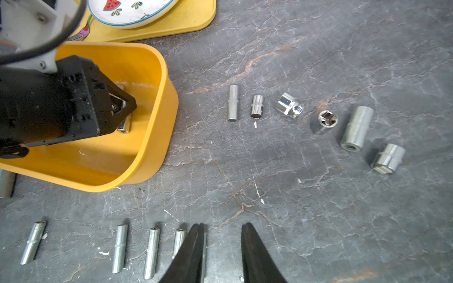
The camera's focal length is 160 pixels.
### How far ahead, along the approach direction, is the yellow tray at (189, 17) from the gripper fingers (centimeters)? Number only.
27.5

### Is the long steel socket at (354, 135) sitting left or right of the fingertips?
right

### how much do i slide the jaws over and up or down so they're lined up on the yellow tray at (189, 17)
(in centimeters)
left 5.9, then up 14.5

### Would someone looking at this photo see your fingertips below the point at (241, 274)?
no

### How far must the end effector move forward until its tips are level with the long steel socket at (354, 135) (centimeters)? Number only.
9.7

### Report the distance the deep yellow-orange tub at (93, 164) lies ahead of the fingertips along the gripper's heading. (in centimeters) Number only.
12.8

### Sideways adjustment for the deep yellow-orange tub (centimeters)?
left 18.8

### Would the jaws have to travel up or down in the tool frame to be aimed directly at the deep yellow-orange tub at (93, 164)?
down

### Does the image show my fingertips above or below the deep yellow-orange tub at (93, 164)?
below

